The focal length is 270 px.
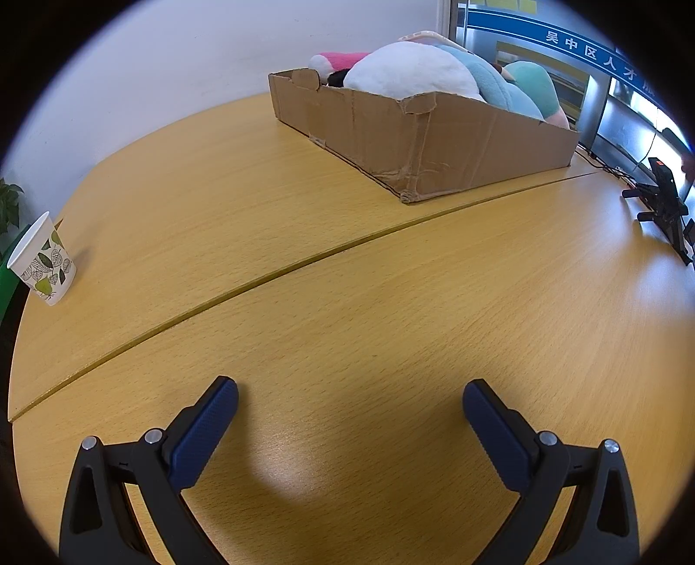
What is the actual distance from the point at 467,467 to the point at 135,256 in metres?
0.250

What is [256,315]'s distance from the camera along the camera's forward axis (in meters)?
0.129

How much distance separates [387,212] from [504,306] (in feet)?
0.326

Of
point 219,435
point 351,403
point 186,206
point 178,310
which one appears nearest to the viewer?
point 219,435

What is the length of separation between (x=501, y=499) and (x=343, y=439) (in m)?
0.074

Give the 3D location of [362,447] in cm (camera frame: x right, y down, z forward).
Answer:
(0.5, 5.7, 9.3)

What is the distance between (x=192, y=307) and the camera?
0.429ft

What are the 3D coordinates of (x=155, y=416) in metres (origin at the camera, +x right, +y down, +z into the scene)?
(-0.092, 0.055, 0.094)

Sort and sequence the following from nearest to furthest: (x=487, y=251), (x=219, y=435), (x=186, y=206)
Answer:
(x=219, y=435)
(x=487, y=251)
(x=186, y=206)

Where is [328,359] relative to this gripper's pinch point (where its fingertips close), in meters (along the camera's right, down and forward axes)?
(-0.009, -0.009, -0.015)

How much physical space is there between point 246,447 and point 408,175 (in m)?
0.180

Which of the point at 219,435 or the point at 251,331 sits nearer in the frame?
the point at 219,435

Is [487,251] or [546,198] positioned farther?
[546,198]

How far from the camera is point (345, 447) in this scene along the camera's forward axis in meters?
0.094

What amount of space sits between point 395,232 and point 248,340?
0.360ft

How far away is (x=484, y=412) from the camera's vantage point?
8.0 cm

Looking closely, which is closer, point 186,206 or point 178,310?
point 178,310

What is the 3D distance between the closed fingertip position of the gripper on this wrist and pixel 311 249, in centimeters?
7.4

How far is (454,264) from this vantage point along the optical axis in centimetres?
14.9

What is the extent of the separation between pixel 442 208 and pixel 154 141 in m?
0.625

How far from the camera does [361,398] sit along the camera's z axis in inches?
4.15

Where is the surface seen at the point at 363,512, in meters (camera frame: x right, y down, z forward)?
(0.006, 0.079, 0.077)

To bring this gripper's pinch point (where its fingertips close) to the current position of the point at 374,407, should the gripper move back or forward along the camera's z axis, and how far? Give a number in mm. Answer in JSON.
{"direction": "back", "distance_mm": 27}

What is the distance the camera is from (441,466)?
0.285ft

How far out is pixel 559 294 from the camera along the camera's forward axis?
13.7 centimetres

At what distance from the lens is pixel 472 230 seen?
169mm

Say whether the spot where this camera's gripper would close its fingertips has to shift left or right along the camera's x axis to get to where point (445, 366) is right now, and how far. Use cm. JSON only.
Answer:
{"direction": "right", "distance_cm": 4.4}
